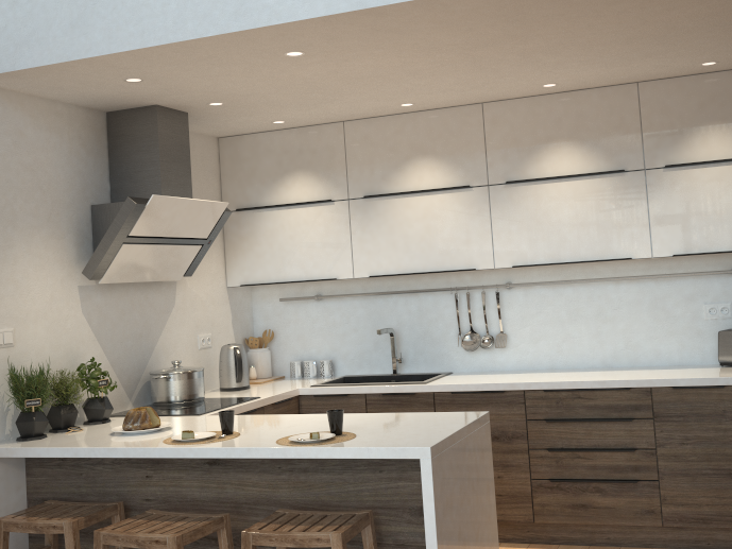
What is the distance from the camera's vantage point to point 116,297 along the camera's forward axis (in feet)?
16.1

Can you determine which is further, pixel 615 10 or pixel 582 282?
pixel 582 282

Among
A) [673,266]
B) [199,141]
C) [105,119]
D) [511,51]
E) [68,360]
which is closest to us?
[511,51]

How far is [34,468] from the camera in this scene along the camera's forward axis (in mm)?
4169

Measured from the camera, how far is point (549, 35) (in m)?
3.86

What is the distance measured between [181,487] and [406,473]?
0.98 m

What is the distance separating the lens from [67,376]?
4.53 metres

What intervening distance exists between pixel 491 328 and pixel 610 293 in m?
0.73

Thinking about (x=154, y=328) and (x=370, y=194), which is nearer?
(x=154, y=328)

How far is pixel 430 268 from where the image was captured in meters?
5.43

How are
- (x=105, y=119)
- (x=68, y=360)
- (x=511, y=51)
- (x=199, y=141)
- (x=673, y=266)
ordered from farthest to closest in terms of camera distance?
(x=199, y=141)
(x=673, y=266)
(x=105, y=119)
(x=68, y=360)
(x=511, y=51)

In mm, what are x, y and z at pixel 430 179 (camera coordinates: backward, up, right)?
(-5417, 547, 375)

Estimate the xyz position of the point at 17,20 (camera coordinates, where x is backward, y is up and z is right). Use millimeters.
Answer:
(-3897, 1056, -1448)

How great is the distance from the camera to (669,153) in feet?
16.1

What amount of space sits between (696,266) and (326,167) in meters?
2.20

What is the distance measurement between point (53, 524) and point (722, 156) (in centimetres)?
360

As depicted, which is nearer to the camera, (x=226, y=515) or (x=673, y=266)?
(x=226, y=515)

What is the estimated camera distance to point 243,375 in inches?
218

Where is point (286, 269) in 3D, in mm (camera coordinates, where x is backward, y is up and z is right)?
(-5772, 34, -486)

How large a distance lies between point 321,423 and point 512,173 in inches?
78.3

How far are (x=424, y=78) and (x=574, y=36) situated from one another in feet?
2.86

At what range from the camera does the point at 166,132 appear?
485 cm

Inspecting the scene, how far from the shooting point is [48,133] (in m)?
4.48
